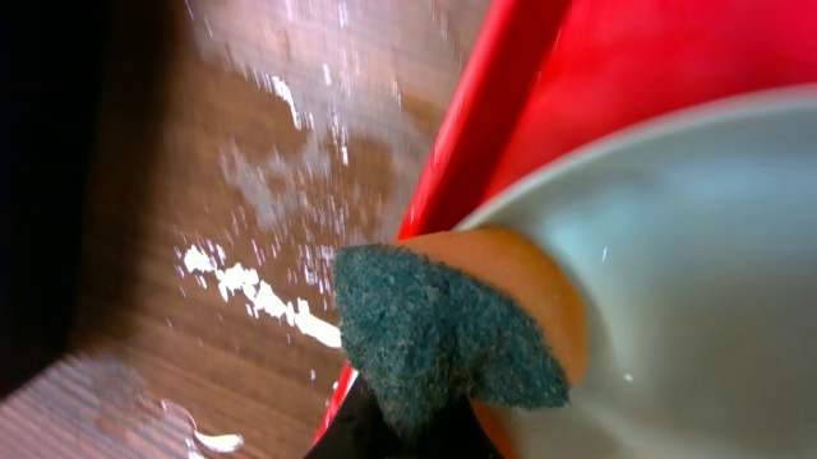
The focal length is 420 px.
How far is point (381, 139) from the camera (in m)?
0.106
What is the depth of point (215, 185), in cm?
12.0
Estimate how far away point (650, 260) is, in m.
0.093
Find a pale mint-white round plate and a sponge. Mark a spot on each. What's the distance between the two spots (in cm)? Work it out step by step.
Pale mint-white round plate: pixel (670, 214), depth ~ 9.0 cm
Sponge: pixel (461, 311), depth ~ 7.5 cm
Gap across the image ~ 5.1 cm
Depth gap = 9.0 - 7.5 = 1.5 cm
Total distance = sqrt(gap across the image**2 + depth gap**2) = sqrt(5.1**2 + 1.5**2) = 5.3 cm
